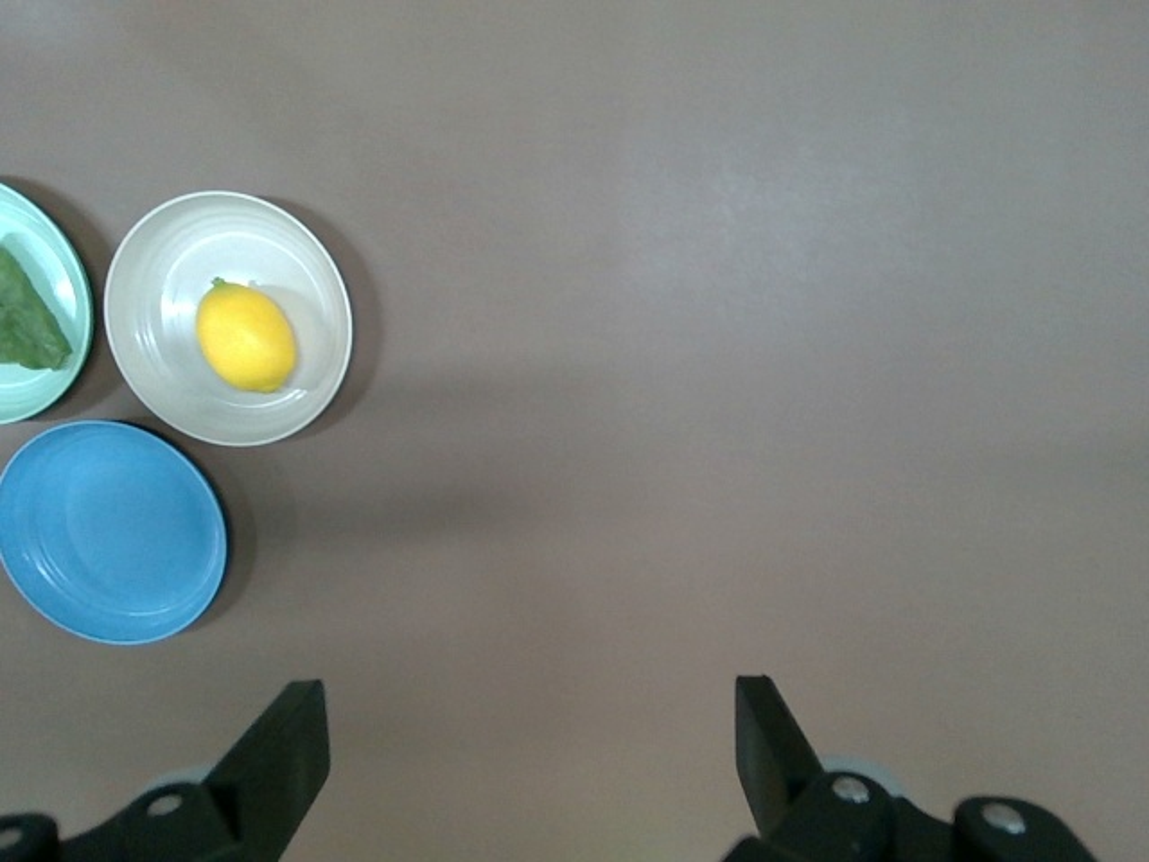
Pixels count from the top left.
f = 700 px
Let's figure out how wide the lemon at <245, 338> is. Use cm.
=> 8.0 centimeters
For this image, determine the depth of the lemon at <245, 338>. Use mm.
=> 506 millimeters
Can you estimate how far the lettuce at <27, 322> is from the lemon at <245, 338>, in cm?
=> 20.0 centimeters
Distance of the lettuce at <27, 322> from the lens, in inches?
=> 21.6 inches
